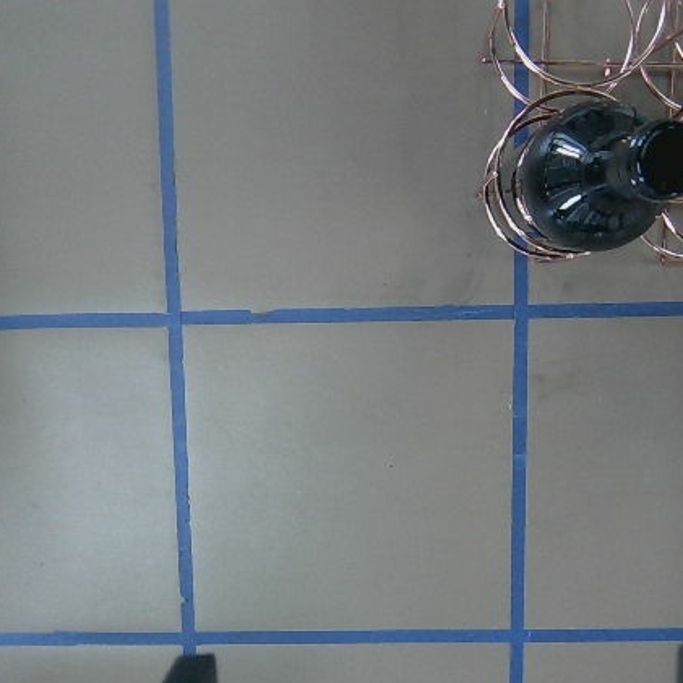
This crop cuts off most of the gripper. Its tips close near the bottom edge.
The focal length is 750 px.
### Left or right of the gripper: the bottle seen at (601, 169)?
right

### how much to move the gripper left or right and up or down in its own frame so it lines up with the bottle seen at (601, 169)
right: 81 millimetres and up: 134 millimetres

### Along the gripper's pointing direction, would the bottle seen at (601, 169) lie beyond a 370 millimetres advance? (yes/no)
no

